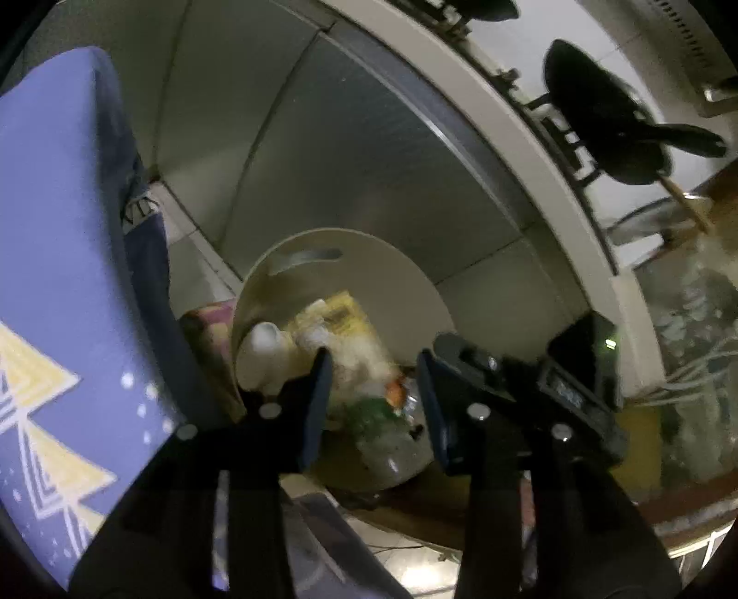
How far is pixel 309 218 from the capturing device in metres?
0.439

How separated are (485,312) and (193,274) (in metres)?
0.714

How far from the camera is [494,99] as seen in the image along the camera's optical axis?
215mm

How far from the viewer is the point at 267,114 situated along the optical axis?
0.350m

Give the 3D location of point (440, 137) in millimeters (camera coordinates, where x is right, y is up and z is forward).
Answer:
(74, 171, 275)

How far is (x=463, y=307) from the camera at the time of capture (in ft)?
1.317

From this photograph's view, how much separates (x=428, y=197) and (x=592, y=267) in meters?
0.220

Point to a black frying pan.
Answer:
(614,129)

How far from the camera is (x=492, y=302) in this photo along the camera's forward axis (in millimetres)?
373

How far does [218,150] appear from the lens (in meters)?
0.439

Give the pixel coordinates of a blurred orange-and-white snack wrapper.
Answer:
[369, 369]

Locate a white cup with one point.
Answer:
(265, 341)

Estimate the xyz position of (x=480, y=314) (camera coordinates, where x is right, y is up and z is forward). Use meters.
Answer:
(0.156, -0.032, 0.394)

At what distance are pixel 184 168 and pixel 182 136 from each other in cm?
8.7

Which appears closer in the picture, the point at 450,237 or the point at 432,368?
the point at 432,368

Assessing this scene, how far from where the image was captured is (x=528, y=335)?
1.238 ft

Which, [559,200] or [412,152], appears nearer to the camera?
[559,200]

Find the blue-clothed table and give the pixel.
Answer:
(60, 277)

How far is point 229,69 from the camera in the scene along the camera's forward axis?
1.042 ft

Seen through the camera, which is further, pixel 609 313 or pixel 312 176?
pixel 312 176

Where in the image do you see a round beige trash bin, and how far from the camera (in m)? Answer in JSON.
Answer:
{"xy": [351, 249], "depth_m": 0.255}

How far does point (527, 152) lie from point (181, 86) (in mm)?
641

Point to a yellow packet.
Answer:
[342,314]
